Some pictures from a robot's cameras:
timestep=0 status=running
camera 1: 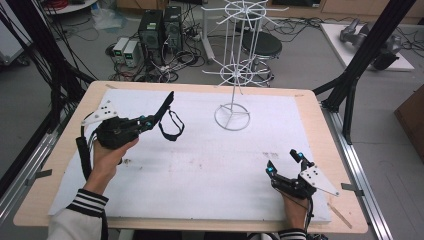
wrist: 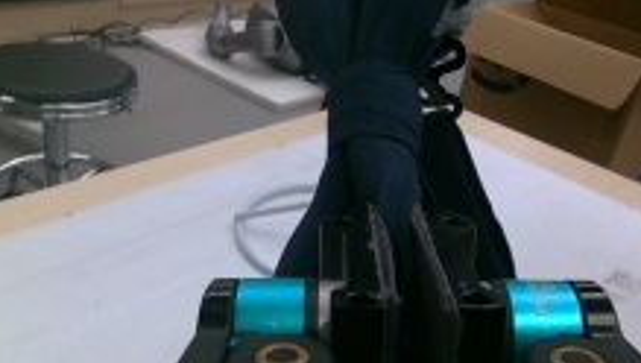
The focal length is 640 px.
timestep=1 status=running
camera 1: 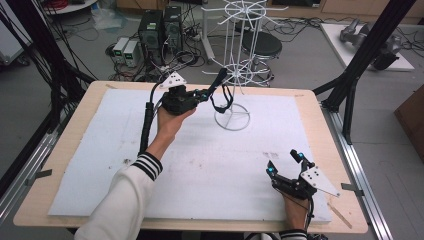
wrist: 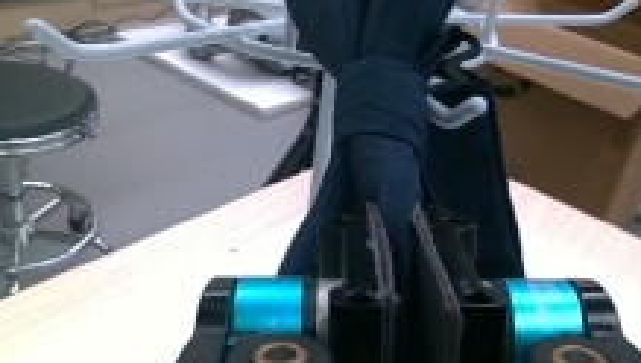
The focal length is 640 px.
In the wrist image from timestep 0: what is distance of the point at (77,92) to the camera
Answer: 115.9 centimeters
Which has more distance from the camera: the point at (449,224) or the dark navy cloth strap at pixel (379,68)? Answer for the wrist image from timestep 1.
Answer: The dark navy cloth strap at pixel (379,68)
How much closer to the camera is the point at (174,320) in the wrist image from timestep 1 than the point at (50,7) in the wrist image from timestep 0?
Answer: 234.7 centimeters
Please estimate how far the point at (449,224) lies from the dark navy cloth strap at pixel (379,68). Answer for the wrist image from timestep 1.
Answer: 4.1 centimeters
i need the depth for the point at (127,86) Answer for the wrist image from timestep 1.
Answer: 228.2 centimeters
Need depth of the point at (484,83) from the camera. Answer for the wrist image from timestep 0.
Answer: 191.8 centimeters
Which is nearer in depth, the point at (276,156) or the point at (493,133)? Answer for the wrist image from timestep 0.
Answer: The point at (276,156)
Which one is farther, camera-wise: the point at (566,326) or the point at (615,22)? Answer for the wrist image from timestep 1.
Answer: The point at (615,22)
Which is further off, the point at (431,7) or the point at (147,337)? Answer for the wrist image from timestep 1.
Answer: The point at (147,337)
